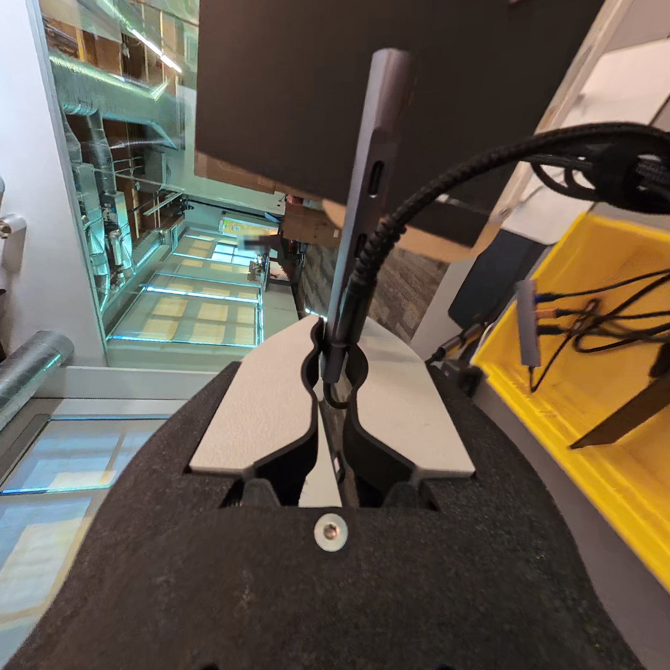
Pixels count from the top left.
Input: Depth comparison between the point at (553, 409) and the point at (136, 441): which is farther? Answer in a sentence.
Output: The point at (136, 441) is the more distant one.
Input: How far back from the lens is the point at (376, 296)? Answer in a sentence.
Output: I'd say 2.529m.
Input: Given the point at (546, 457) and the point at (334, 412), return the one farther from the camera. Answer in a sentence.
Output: The point at (334, 412) lies farther out.
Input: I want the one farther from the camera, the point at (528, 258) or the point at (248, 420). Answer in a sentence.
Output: The point at (528, 258) is the more distant one.
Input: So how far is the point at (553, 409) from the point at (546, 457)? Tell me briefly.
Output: Around 0.096m.
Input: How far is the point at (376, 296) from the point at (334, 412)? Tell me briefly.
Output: Straight line: 1.514m.
